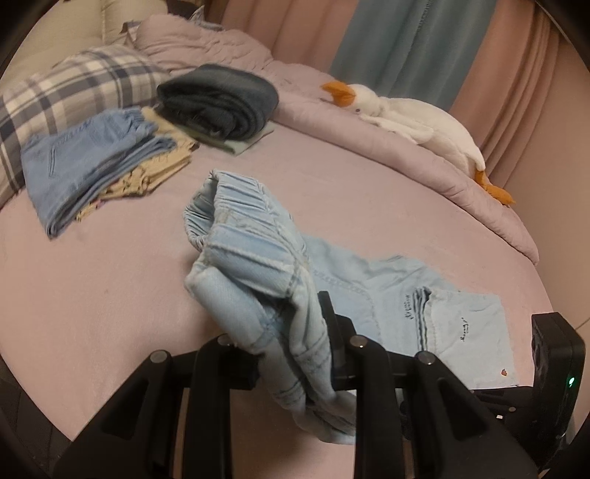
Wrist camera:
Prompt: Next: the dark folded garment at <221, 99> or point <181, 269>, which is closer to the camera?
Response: Point <181, 269> is in front.

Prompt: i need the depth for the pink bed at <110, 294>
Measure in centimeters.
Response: Around 14.1 cm.

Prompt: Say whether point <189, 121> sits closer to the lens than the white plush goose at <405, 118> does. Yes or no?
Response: yes

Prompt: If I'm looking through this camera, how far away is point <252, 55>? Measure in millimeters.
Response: I'd say 784 mm.

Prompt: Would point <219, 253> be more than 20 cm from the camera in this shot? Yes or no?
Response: no

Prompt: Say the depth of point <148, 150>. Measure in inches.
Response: It's roughly 9.8 in from the lens.

